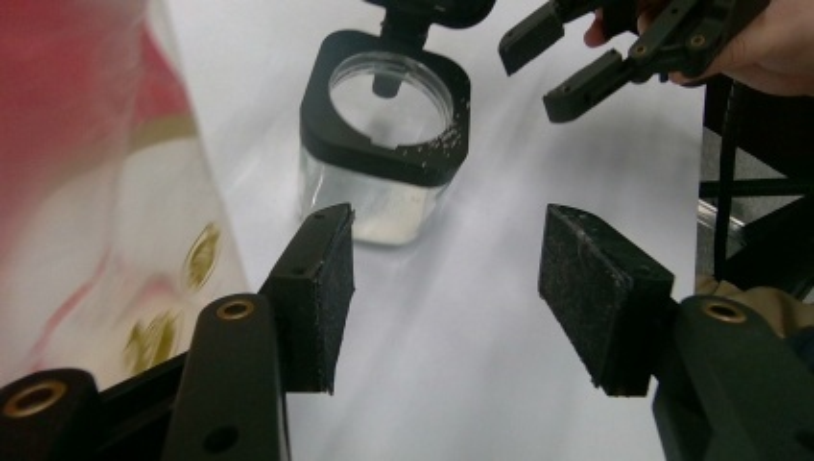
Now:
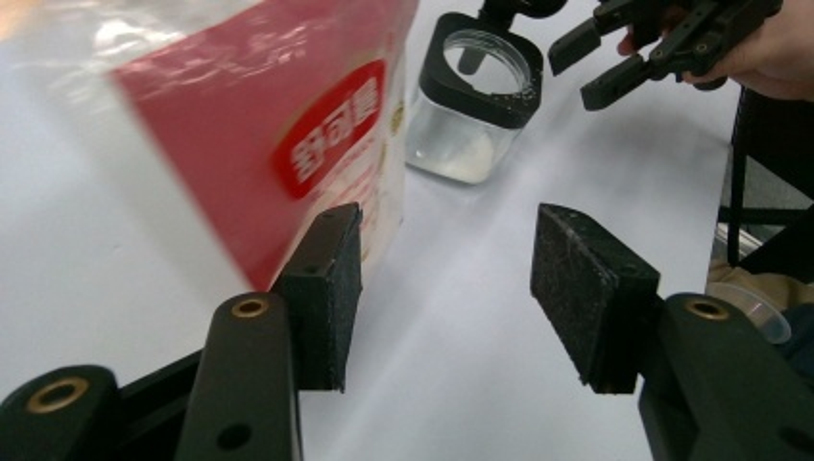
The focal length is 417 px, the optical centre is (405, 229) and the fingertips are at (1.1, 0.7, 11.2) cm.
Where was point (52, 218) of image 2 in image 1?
out of view
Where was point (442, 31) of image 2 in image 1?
[329, 59]
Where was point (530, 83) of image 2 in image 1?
[453, 121]
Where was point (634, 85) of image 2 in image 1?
[610, 91]
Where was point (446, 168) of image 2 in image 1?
[363, 230]
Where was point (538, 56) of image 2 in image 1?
[463, 81]
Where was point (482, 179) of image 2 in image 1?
[412, 238]
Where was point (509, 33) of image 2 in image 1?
[425, 52]
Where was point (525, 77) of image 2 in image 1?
[448, 111]
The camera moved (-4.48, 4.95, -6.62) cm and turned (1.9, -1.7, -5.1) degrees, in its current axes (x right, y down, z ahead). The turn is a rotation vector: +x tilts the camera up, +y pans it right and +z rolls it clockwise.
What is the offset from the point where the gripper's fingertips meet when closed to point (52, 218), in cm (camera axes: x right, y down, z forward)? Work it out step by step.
Same point in image 1: out of view, so can't triangulate
Depth by eye ≈ 22.8 cm
Right of the camera ≈ -19.5 cm
Down from the camera ≈ -0.6 cm
From the fingertips = (right, down, depth) - fingertips = (-19.5, -0.6, 22.8) - (1.1, 0.7, 11.2) = (-20.6, -1.3, 11.6) cm
Between the fingers? no
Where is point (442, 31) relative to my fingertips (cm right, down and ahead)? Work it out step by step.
Same point in image 1: (329, 59)
Lens distortion: small
Without the rotation = (329, 59) rotated by (-1.9, 1.7, 5.1) degrees = (357, 70)
Parallax in x = 357 - 442 = -85 px
Pixels from centre = 357 - 405 = -48 px
Depth = (focal length × move right - pixels from centre × move ahead) / parallax = (417 × (-4.48) - (-48) × (-6.62)) / (-85) = (-1868.16 - 317.76) / (-85) = -2185.92 / (-85) = 25.7 cm
Right of the camera = (x - centre x) × depth / focal length = (442 - 405) × 25.7 / 417 = 2.3 cm
Down from the camera = (y - centre y) × depth / focal length = (31 - 229) × 25.7 / 417 = -12.2 cm
From the fingertips = (right, down, depth) - fingertips = (2.3, -12.2, 25.7) - (1.1, 0.7, 11.2) = (1.2, -12.9, 14.5) cm
Between the fingers? no
